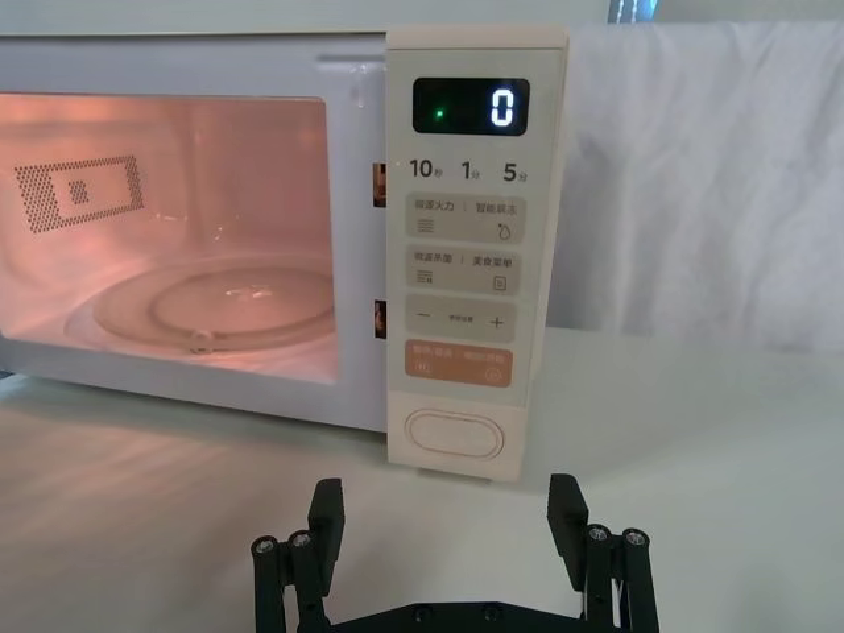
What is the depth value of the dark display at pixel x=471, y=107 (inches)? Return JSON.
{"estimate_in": 9.2}
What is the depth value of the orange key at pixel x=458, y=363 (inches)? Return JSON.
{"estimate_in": 11.1}
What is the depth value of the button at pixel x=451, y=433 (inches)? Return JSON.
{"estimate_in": 11.8}
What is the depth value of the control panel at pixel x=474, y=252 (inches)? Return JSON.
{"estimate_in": 10.2}
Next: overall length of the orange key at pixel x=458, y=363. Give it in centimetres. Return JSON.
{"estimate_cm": 5.8}
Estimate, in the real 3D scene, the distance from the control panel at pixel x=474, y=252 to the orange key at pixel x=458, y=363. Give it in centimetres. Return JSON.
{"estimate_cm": 6.2}
